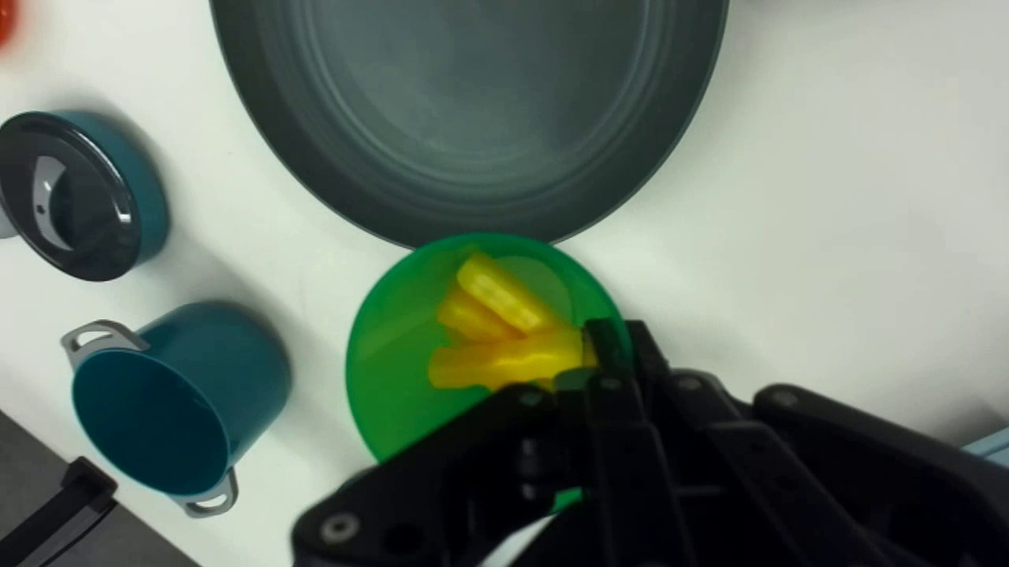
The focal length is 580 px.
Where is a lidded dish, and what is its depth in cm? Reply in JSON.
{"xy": [80, 190], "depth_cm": 36.4}
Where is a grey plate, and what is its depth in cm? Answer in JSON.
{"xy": [489, 95], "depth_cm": 31.2}
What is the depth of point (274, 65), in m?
0.320
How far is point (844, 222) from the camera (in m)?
0.301
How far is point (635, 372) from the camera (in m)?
0.141
